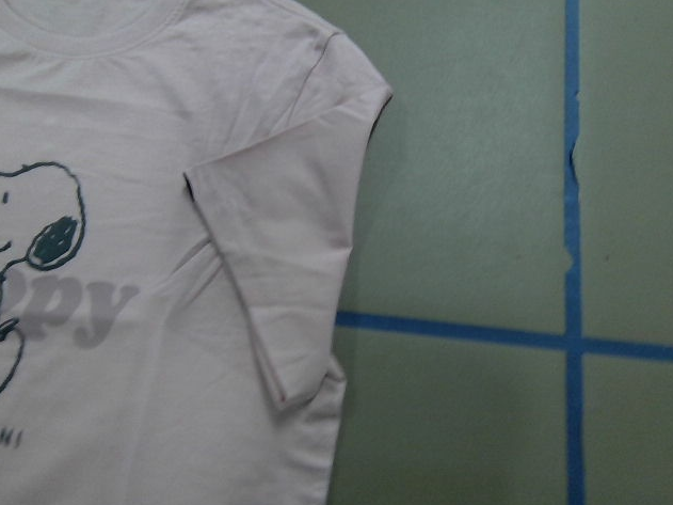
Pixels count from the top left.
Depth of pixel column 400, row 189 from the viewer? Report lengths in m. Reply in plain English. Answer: The camera is 0.332 metres from pixel column 400, row 189.
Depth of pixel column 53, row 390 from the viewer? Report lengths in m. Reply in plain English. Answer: The camera is 0.307 metres from pixel column 53, row 390.
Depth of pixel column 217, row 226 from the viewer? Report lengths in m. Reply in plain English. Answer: The camera is 0.330 metres from pixel column 217, row 226.
